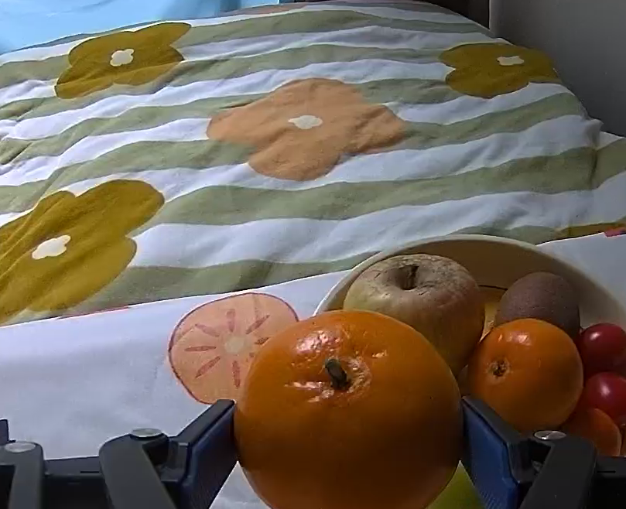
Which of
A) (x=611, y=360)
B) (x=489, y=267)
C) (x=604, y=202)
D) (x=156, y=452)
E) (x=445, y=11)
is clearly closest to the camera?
(x=156, y=452)

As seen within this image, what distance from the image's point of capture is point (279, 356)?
0.13 m

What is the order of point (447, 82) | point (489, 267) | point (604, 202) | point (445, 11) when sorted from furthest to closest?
point (445, 11) > point (447, 82) > point (604, 202) > point (489, 267)

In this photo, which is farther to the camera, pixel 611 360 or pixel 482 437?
pixel 611 360

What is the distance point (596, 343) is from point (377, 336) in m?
0.21

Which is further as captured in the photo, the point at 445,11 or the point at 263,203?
the point at 445,11

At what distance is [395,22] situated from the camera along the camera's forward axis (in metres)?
1.13

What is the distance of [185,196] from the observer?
2.366 feet

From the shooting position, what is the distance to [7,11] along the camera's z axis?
4.189ft

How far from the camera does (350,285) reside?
318mm

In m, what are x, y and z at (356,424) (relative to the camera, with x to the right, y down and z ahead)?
(0.009, 0.036, 0.117)

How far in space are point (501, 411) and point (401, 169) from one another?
0.56 meters

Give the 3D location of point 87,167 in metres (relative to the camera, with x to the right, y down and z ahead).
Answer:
(-0.329, -0.128, 0.793)

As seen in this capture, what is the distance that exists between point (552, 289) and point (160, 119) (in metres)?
0.73

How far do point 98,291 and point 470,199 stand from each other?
458mm

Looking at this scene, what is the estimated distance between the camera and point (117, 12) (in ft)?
4.52

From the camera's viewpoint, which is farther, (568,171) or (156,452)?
(568,171)

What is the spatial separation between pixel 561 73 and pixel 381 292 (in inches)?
43.40

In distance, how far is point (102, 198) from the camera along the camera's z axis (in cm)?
73.2

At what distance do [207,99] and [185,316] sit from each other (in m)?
0.65

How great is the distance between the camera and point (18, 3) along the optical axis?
127.4 centimetres

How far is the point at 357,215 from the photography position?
70.4 centimetres

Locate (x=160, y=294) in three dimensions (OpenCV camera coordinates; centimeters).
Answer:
(-16.2, 4.1, 59.7)
